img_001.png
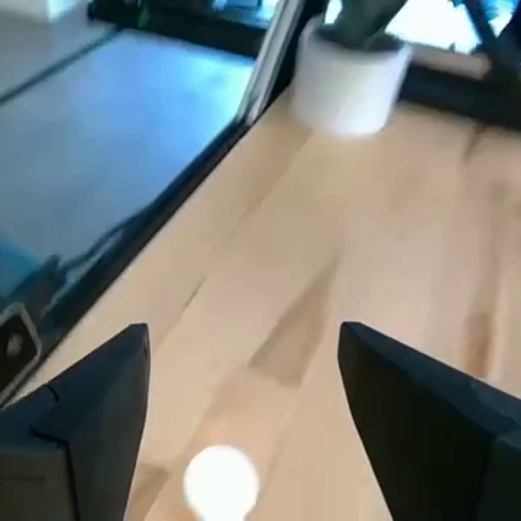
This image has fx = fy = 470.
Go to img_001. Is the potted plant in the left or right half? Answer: right
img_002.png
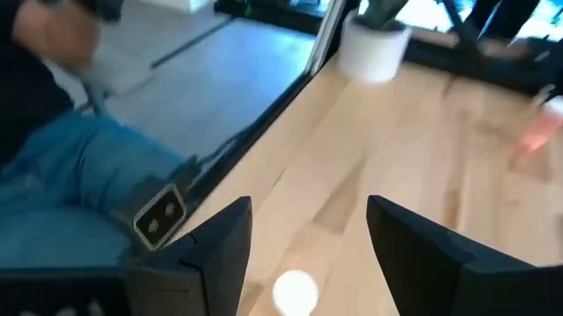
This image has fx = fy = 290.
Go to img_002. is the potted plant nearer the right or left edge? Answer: right
